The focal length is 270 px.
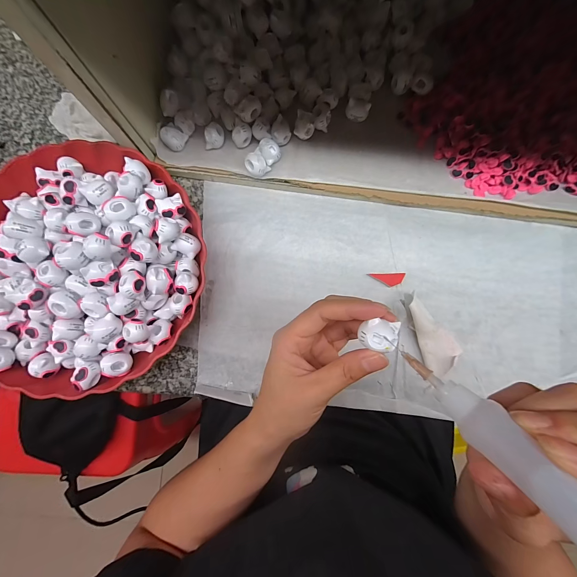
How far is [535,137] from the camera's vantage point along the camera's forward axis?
29.2cm

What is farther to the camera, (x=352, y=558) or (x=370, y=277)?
(x=370, y=277)

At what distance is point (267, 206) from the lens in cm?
31.4

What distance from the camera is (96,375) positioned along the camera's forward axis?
0.812 feet

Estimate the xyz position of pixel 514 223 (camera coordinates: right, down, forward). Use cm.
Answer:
(26.0, -7.5, 31.0)

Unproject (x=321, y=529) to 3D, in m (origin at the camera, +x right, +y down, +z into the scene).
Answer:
(0.024, 0.177, 0.198)

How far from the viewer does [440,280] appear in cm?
30.2

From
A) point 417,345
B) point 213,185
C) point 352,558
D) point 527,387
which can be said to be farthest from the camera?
point 213,185

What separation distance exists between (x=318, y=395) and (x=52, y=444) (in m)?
0.596

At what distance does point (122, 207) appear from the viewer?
0.251 m

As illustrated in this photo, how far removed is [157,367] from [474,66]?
0.493 m

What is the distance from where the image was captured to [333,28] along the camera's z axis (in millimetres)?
308

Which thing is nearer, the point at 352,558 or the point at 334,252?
the point at 352,558

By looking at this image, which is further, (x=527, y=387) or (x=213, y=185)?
(x=213, y=185)

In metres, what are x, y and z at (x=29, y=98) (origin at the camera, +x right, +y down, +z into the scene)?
(-0.334, -0.245, 0.349)

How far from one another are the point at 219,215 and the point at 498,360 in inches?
13.69

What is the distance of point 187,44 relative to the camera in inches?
11.55

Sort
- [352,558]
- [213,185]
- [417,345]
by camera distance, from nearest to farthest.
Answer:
[352,558]
[417,345]
[213,185]

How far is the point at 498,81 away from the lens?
0.977 ft

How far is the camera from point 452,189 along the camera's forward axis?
0.301 meters

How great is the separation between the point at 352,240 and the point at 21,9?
292 mm

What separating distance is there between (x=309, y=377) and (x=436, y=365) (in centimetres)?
18.0

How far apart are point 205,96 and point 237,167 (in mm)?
90
